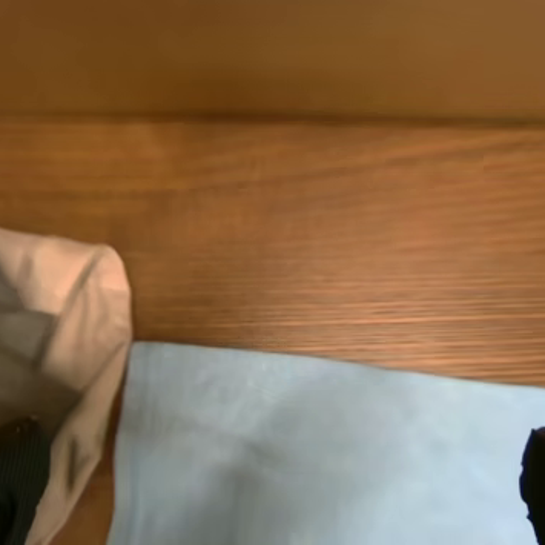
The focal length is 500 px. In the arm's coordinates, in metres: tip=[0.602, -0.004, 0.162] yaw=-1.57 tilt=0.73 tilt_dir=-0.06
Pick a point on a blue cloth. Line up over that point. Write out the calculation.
Blue cloth: at (284, 450)
Going straight down, the gripper lands at: (268, 424)
Offset right in the image: about 0.008 m
Offset up in the image: about -0.013 m
Image right, in the arm's axes = (cos(yaw), sin(yaw)) = (cos(-1.57), sin(-1.57)) = (0.001, -1.000)
Image up, in the arm's axes = (-sin(yaw), cos(yaw)) = (1.000, 0.001)
Move = offset right * image right + offset up * image up = 0.008 * (0.001, -1.000) + (-0.013) * (1.000, 0.001) = (-0.013, -0.008) m
New position = tip + move = (0.602, -0.004) + (-0.013, -0.008) = (0.589, -0.012) m
Distance to move = sqrt((-0.013)^2 + (-0.008)^2) = 0.015 m
Lined up before the move (within 0.02 m)? 0.015 < 0.02, so yes
